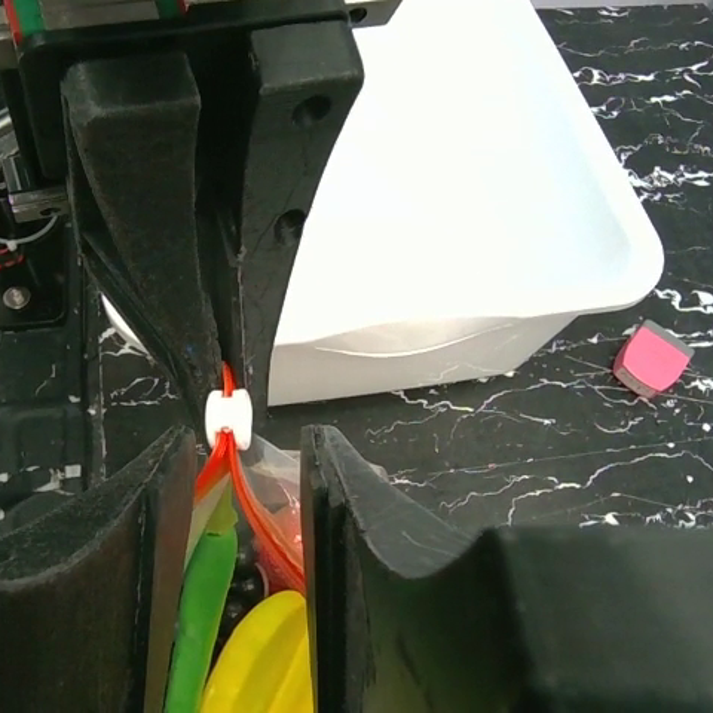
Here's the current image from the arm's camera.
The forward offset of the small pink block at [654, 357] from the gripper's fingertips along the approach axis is 22.5 centimetres.
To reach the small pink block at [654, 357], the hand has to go right.
